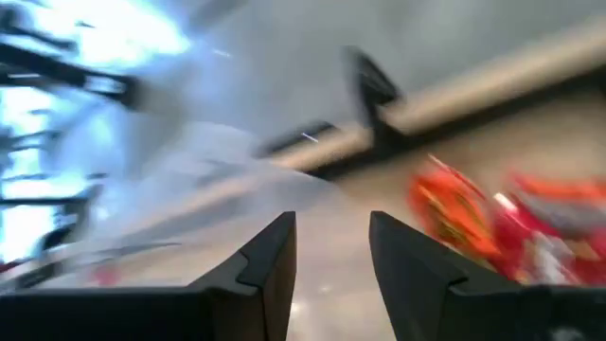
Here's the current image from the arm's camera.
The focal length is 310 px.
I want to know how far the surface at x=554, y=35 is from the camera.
21.9 cm
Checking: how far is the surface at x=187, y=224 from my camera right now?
39.1 cm
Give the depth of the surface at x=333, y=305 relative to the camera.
28.1 cm
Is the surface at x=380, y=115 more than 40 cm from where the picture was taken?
no
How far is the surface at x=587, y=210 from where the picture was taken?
19.5 cm
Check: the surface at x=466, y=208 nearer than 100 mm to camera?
no
